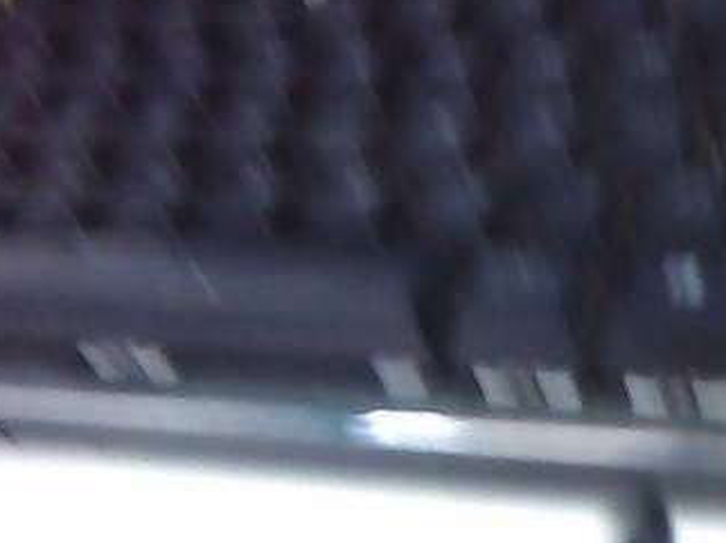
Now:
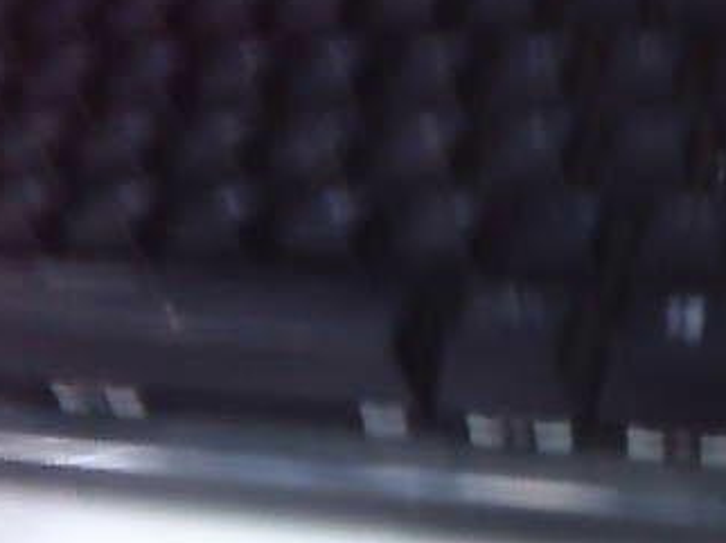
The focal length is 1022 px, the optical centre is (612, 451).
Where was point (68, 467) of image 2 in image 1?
[97, 426]
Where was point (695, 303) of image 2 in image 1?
[689, 261]
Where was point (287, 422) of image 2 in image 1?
[306, 382]
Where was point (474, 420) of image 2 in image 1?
[481, 372]
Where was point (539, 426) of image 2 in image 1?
[543, 376]
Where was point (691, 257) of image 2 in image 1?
[688, 224]
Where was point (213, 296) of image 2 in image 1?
[240, 262]
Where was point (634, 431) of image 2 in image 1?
[632, 380]
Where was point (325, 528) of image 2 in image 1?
[338, 492]
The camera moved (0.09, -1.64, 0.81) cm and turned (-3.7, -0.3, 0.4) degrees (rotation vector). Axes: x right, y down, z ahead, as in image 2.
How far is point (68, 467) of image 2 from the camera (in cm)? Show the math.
Match in image 1: (97, 426)
Lens distortion: small
Corrected for the turn = (97, 426) rotated by (3.7, 0.3, -0.4) degrees = (101, 364)
Parallax in y = 364 - 467 = -103 px
Pixels from centre = 364 - 451 = -87 px
Depth = (focal length * move down - pixels from centre * move ahead) / parallax = (1022 * (-1.64) - (-87) * 0.81) / (-103) = (-1676.08 - (-70.47)) / (-103) = -1605.61 / (-103) = 15.6 cm
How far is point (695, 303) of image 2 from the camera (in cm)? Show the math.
Match in image 1: (689, 261)
Lens distortion: small
Corrected for the turn = (689, 261) rotated by (3.7, 0.3, -0.4) degrees = (694, 191)
Parallax in y = 191 - 303 = -112 px
Pixels from centre = 191 - 451 = -260 px
Depth = (focal length * move down - pixels from centre * move ahead) / parallax = (1022 * (-1.64) - (-260) * 0.81) / (-112) = (-1676.08 - (-210.6)) / (-112) = -1465.48 / (-112) = 13.1 cm
